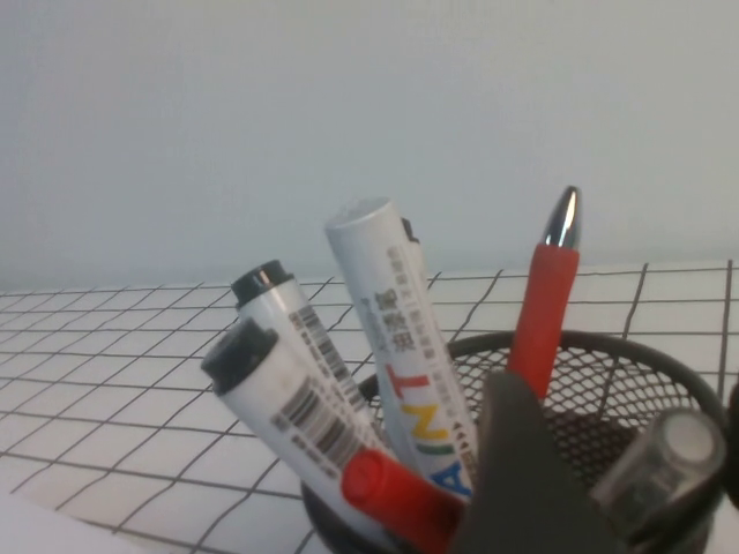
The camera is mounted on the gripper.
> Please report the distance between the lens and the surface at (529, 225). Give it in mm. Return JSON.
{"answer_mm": 494}
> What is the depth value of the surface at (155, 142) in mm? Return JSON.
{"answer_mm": 600}
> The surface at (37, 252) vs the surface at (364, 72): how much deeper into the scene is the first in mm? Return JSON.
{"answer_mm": 237}
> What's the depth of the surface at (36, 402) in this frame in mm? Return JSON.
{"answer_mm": 488}
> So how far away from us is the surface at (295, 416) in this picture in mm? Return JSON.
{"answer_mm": 126}
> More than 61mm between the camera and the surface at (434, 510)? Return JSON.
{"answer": true}
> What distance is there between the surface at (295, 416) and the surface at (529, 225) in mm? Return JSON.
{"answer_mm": 396}
